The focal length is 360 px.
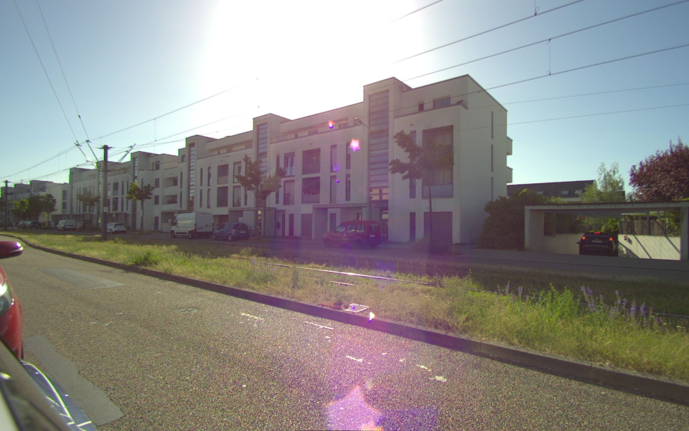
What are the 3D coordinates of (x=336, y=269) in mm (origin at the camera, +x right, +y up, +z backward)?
(-82, -1738, -11601)

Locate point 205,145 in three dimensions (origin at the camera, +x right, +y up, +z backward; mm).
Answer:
(-18723, 9316, -50023)

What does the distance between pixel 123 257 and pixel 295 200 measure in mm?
24311

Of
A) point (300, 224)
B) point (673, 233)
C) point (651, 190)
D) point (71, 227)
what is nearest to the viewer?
point (673, 233)

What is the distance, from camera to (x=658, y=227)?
22782 mm

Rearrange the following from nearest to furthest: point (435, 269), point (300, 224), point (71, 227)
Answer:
point (435, 269), point (300, 224), point (71, 227)

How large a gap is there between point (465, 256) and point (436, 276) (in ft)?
28.3

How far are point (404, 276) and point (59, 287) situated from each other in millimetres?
8378

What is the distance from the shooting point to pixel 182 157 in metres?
54.7

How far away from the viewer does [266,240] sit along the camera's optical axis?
3247 cm

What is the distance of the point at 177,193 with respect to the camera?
181 ft

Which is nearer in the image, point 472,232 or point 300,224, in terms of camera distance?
point 472,232

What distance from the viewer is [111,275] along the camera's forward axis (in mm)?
9618

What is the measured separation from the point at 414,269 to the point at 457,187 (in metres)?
15.5

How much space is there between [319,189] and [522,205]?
56.9 ft

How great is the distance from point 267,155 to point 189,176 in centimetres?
1800

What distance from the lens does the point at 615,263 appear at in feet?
49.3

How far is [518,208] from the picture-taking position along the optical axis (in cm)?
2255

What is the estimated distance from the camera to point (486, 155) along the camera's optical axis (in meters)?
29.9

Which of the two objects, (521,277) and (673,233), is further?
(673,233)

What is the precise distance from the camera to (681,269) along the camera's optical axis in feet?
43.6

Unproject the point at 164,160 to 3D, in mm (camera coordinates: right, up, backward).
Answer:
(-28756, 8594, -58845)

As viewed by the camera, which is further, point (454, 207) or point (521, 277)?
point (454, 207)
